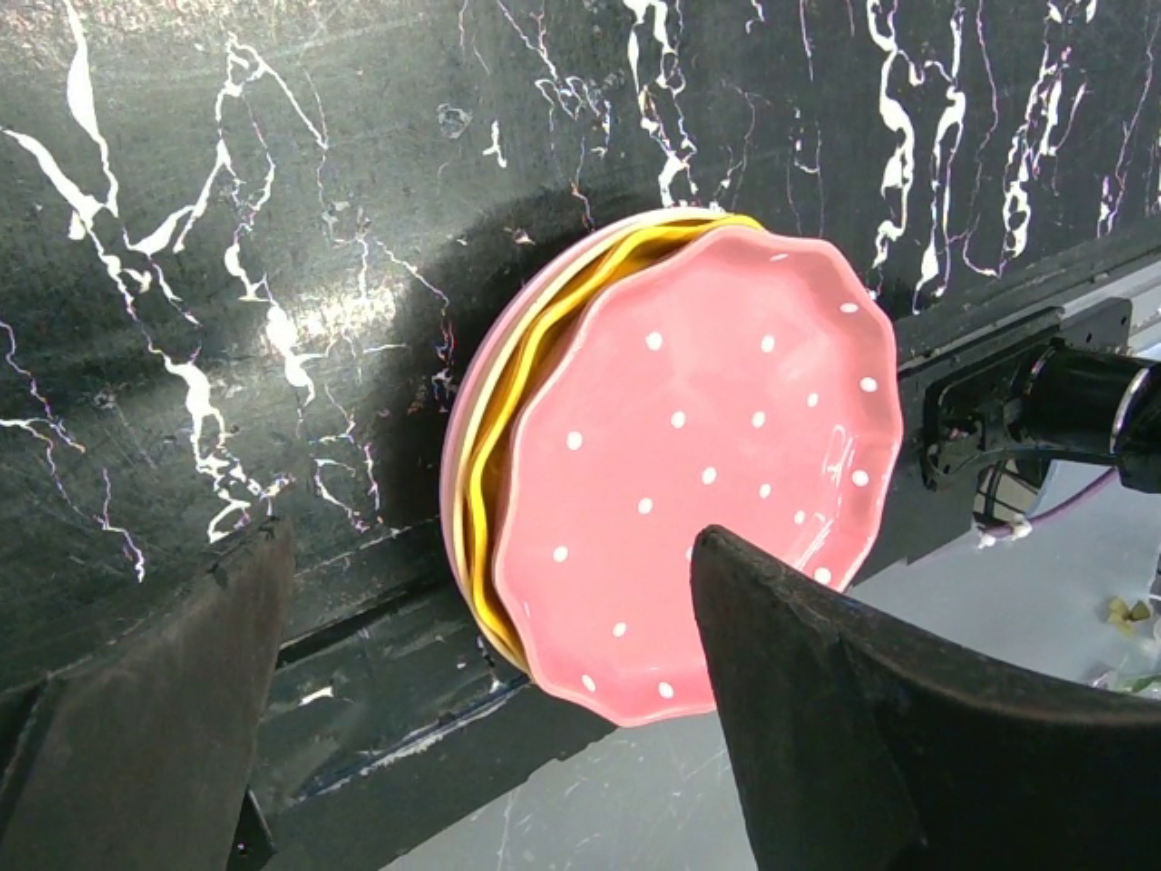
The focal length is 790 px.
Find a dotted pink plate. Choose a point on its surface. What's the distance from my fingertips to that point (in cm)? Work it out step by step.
Where the fingertips would meet: pixel (488, 536), depth ≈ 14.9 cm
Dotted pink plate: pixel (710, 416), depth ≈ 30.1 cm
Forward = object depth − fingertip depth = 30.1 − 14.9 = 15.2 cm
Right of the fingertips ≈ 8.3 cm
Down from the fingertips ≈ -2.8 cm
Total distance = √(forward² + right² + down²) = √(15.2² + 8.3² + (-2.8)²) = 17.5 cm
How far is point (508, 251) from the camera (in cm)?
29.6
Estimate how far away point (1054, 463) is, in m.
0.54
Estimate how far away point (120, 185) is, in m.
0.23
